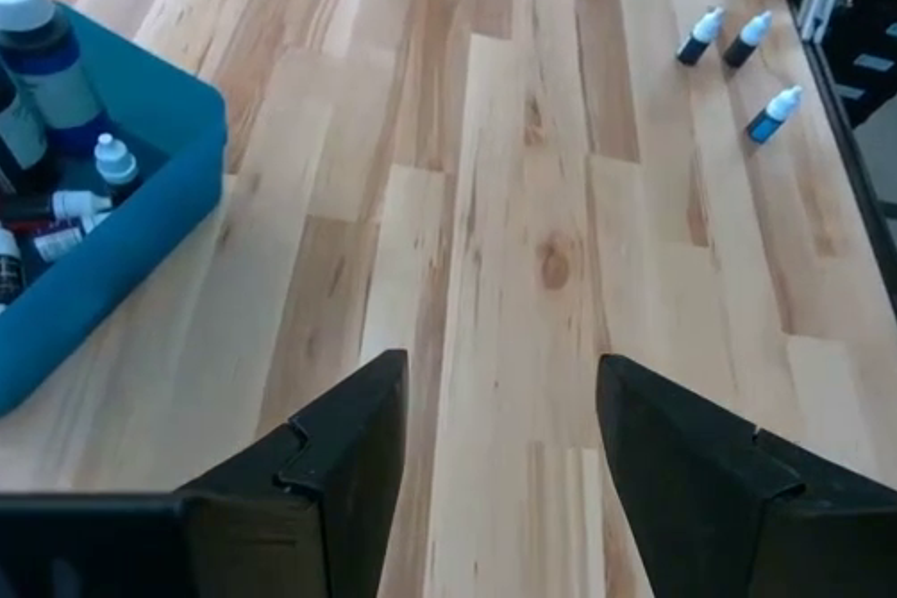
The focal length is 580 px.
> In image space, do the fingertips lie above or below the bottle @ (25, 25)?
Below
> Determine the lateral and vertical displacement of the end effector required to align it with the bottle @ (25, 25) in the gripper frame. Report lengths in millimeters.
Left: 210 millimeters / up: 77 millimeters
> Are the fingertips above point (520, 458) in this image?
Yes
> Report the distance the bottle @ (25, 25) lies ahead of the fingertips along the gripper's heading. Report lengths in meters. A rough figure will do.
0.19 meters
